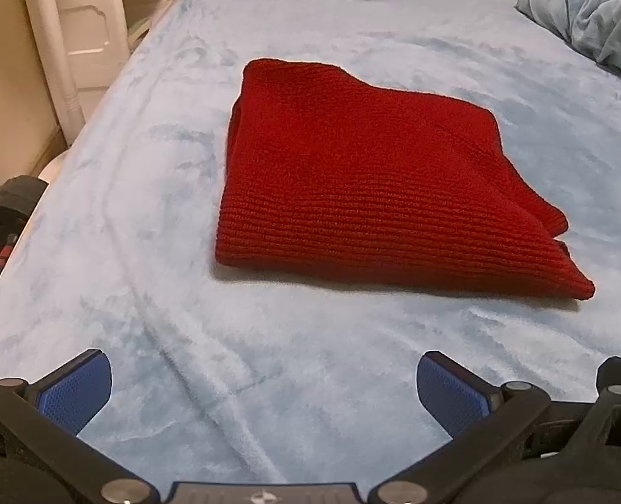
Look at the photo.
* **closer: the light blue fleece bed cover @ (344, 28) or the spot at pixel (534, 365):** The spot at pixel (534, 365)
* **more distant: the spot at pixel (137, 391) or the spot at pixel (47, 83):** The spot at pixel (47, 83)
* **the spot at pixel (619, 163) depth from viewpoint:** 57.7 centimetres
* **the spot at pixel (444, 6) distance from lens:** 98.7 centimetres
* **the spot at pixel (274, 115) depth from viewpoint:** 47.2 centimetres
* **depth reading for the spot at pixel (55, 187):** 45.8 centimetres
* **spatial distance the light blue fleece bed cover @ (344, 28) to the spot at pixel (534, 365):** 69.6 centimetres
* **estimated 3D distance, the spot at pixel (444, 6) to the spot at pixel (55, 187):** 95.9 centimetres
